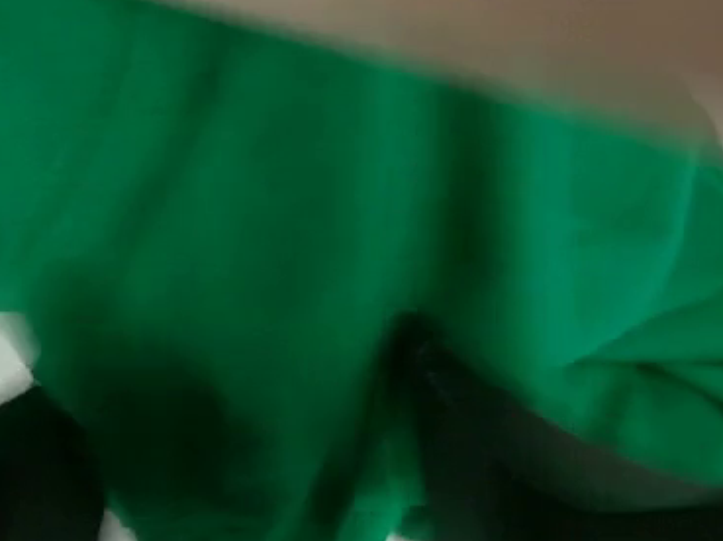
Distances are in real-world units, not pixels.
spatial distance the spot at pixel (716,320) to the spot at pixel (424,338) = 11.6cm
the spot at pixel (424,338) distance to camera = 13.2cm
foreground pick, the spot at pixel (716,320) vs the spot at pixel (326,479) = the spot at pixel (326,479)
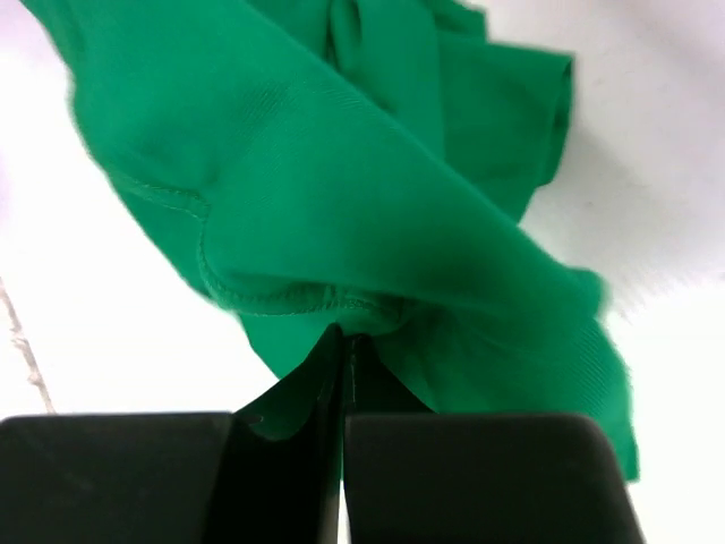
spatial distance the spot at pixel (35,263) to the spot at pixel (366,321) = 30.7cm
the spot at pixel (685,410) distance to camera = 17.8cm
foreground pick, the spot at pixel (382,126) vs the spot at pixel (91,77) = the spot at pixel (382,126)
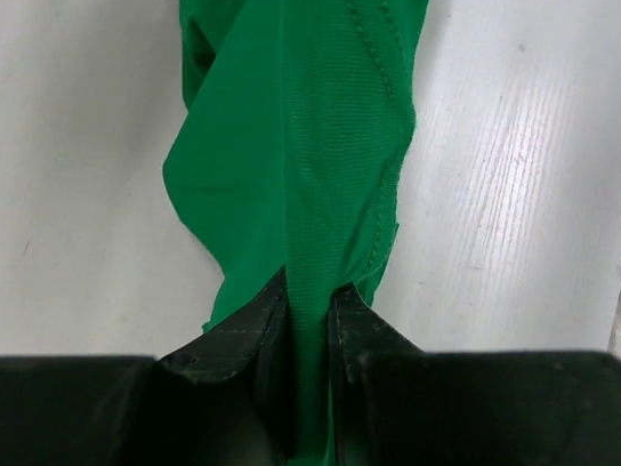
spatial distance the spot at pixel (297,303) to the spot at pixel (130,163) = 26.1cm
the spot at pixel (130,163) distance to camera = 33.0cm
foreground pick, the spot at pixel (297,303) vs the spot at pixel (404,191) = the spot at pixel (297,303)
